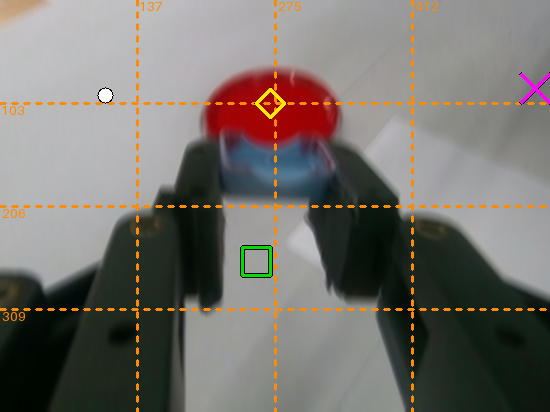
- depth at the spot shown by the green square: 173 mm
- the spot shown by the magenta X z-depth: 240 mm
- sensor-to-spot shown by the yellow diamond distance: 219 mm
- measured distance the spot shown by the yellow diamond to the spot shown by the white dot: 119 mm
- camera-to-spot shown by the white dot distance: 248 mm
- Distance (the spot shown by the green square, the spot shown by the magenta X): 204 mm
